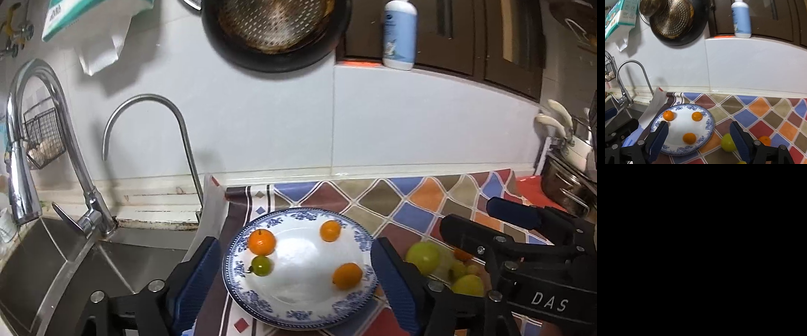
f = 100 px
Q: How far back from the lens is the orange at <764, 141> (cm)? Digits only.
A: 18.6
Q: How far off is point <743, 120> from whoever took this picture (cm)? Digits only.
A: 30.1
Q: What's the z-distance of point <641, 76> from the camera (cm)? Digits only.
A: 48.0
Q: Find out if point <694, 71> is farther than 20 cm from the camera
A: Yes
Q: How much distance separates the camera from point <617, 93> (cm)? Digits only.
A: 62.8
